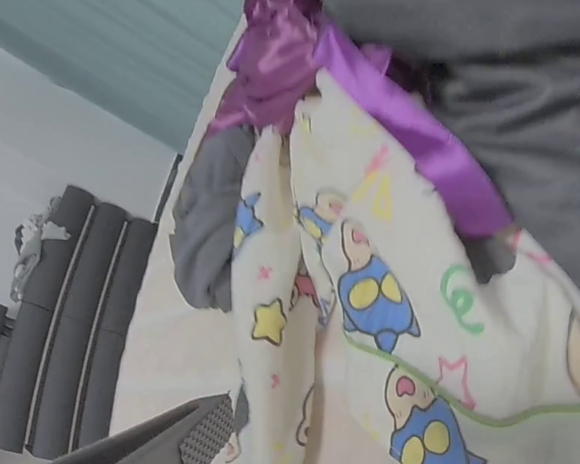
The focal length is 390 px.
Q: which of the point at 277,93 and the point at 508,139 does the camera see from farther away
Answer in a sentence.
A: Measured from the camera, the farther of the point at 277,93 and the point at 508,139 is the point at 277,93.
Q: which of the point at 192,358 and the point at 92,8 does the camera see from farther away
Answer in a sentence.
A: Measured from the camera, the farther of the point at 192,358 and the point at 92,8 is the point at 92,8.
Q: which of the point at 243,288 and the point at 502,206 does the camera see from farther away
Answer in a sentence.
A: Measured from the camera, the farther of the point at 243,288 and the point at 502,206 is the point at 243,288.
Q: Camera-to-point at 297,301 range? Answer in a sentence.
A: The camera depth at the point at 297,301 is 20.1 cm.
Q: Report the point-to-point distance between the point at 277,93 and the point at 502,206. Answer in a sentence.
A: The Euclidean distance from the point at 277,93 to the point at 502,206 measures 15.7 cm.
Q: What's the distance between the point at 192,358 and the point at 92,8? Answer in a sentence.
A: Measured in 3D, the distance from the point at 192,358 to the point at 92,8 is 186.6 cm.
